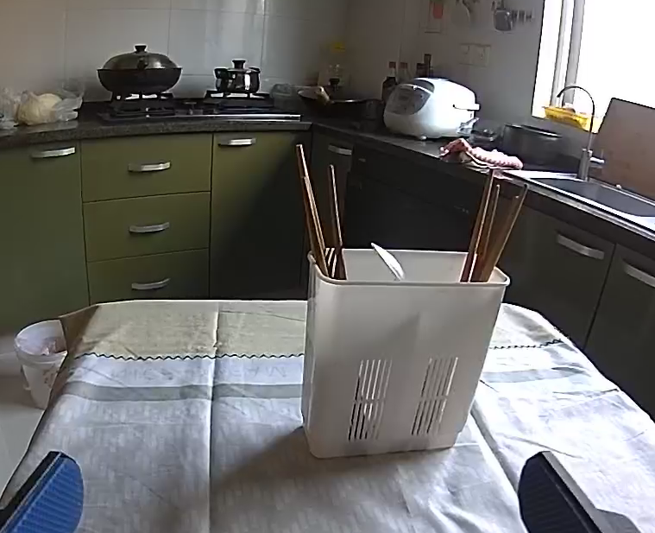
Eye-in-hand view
- Work out how far point <524, 42> is from the camera's viewpoint. In feet, please. Digits only.
= 5.8
- Work out how far point <238, 269> is from the camera's viewpoint. In feet, please. Digits only.
= 6.8
- Work out how far point <639, 340> is from the camera's viewpoint. In feet, please. Digits only.
= 3.2
- Work out how far point <612, 174> is from the camera's viewpoint. In feet, please. Digits only.
= 4.8
- Work out how far point <10, 203> is from the camera's viewpoint. In feet, please. Digits only.
= 5.0
- Work out how far point <325, 330> is from the camera's viewpoint. In feet, please. Digits only.
= 1.2
